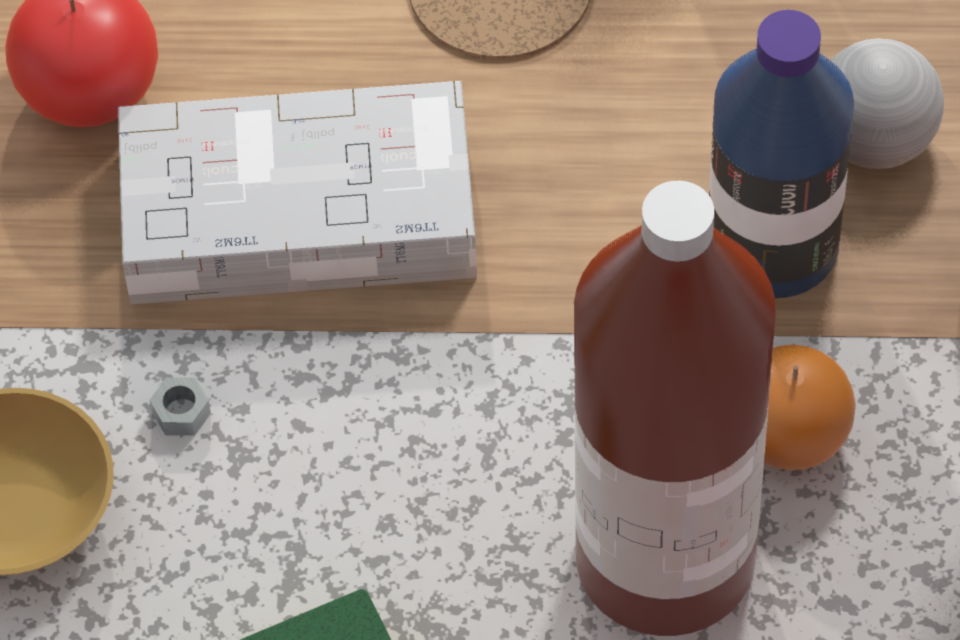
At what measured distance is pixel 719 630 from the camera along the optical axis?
5.900 ft

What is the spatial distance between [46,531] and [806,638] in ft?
1.232

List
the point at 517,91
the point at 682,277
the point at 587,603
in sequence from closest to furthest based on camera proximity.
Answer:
the point at 682,277 < the point at 587,603 < the point at 517,91

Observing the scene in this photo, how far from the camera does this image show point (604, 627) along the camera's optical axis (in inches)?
70.90

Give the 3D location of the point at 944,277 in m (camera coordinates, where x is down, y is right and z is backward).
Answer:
(-0.022, 0.237, -1.897)

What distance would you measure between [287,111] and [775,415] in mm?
307

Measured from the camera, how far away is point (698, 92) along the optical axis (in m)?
1.960

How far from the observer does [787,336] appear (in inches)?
74.12

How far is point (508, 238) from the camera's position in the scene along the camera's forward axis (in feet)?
6.287

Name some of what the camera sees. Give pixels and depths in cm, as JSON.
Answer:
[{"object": "nut", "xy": [175, 393], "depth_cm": 186.7}, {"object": "box", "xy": [295, 192], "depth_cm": 188.6}]

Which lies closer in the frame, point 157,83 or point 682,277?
point 682,277

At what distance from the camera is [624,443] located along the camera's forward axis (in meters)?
1.647

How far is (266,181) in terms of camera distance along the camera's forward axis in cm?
189.0

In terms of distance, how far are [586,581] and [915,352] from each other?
0.215 metres

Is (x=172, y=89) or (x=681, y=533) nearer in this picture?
(x=681, y=533)

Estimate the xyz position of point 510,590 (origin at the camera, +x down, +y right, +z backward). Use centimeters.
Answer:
(13.2, 1.5, -181.2)

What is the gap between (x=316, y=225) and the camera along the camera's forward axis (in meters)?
1.875

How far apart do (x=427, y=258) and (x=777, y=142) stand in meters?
0.205
